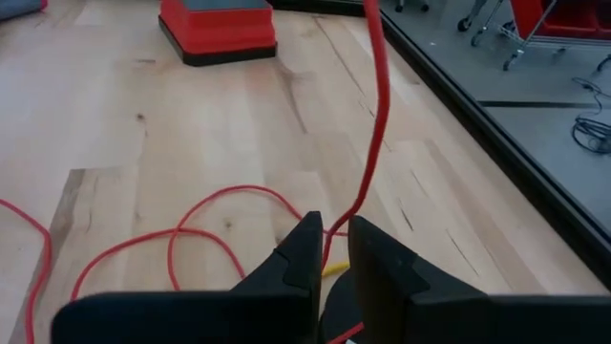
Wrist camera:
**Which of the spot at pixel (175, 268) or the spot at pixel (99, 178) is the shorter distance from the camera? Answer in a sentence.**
The nearer one is the spot at pixel (175, 268).

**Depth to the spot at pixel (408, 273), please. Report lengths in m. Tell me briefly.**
Depth: 0.065 metres.

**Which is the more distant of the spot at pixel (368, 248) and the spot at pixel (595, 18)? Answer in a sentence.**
I think the spot at pixel (595, 18).

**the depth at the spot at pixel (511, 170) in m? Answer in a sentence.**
Its depth is about 0.286 metres.

